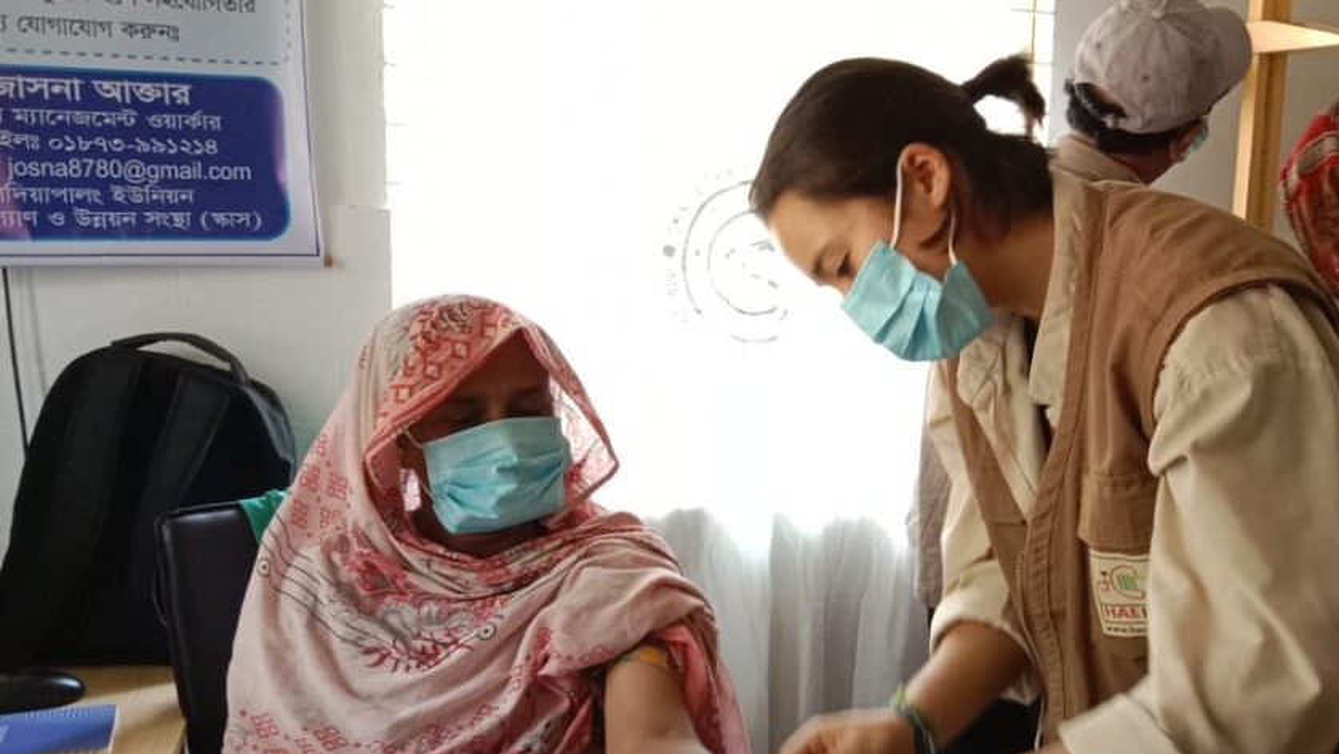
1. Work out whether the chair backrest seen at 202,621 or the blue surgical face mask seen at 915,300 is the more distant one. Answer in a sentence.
Out of the chair backrest seen at 202,621 and the blue surgical face mask seen at 915,300, the one further from the camera is the chair backrest.
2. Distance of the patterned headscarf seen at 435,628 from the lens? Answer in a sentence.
The estimated depth of the patterned headscarf seen at 435,628 from the camera is 1.79 m.
